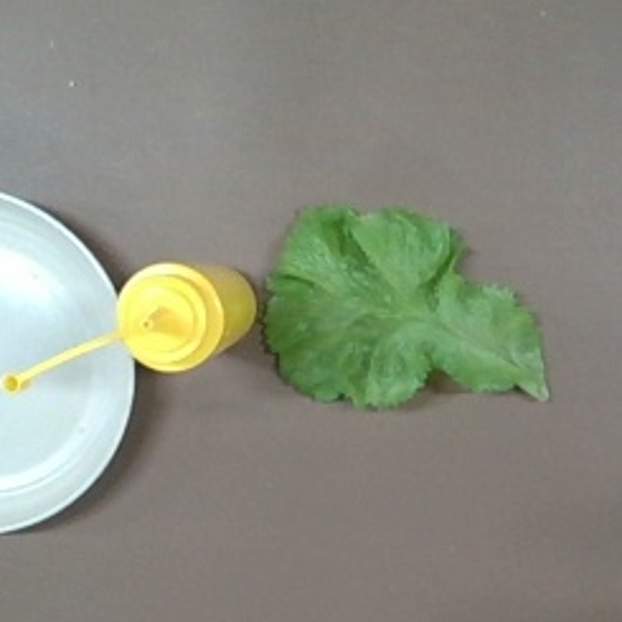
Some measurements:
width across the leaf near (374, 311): 10.2 centimeters
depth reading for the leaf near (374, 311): 55.6 centimeters
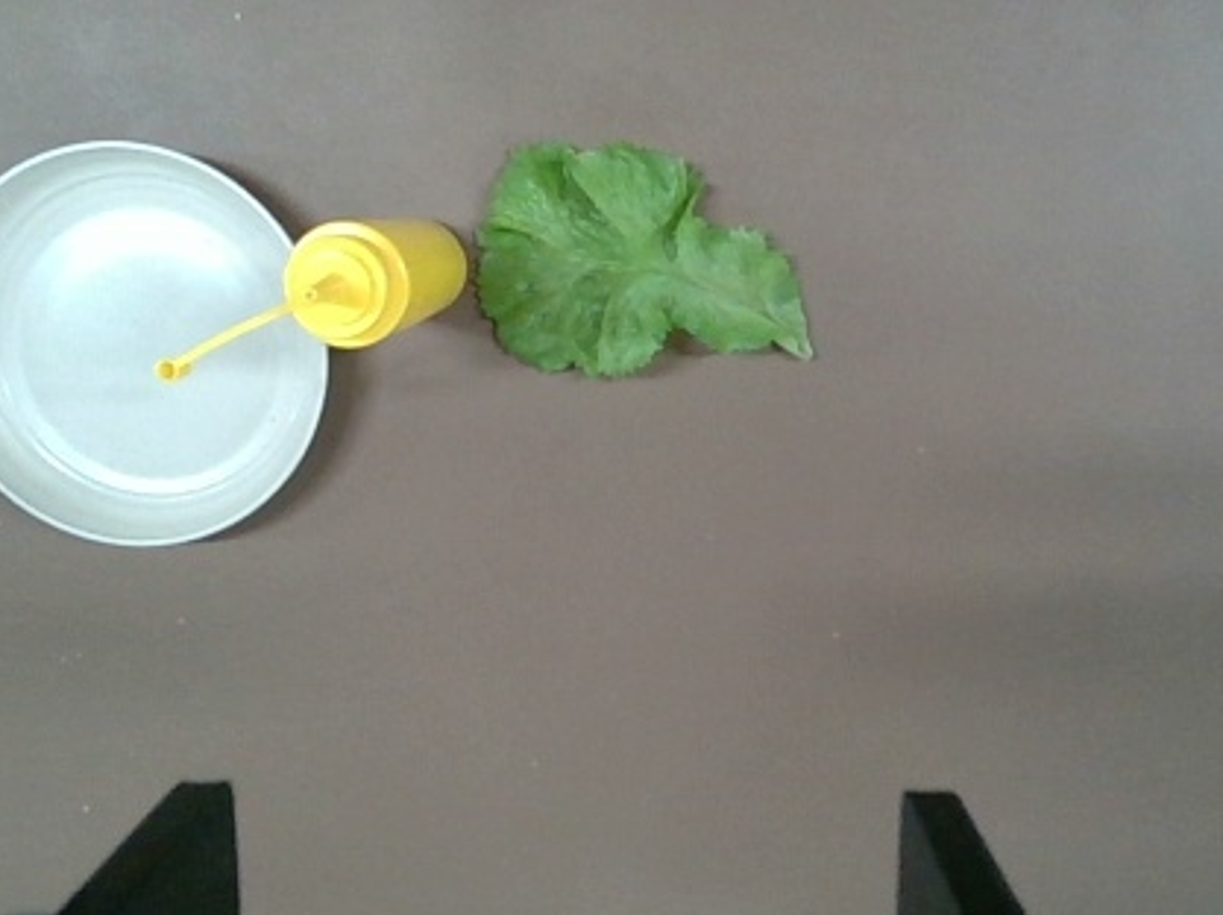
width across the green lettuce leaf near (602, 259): 9.9 centimeters
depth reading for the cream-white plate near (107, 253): 56.0 centimeters
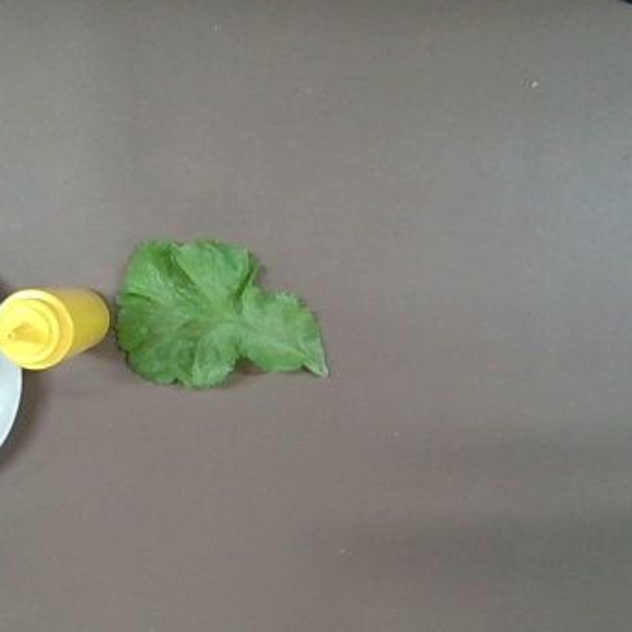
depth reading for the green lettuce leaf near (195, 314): 55.0 centimeters
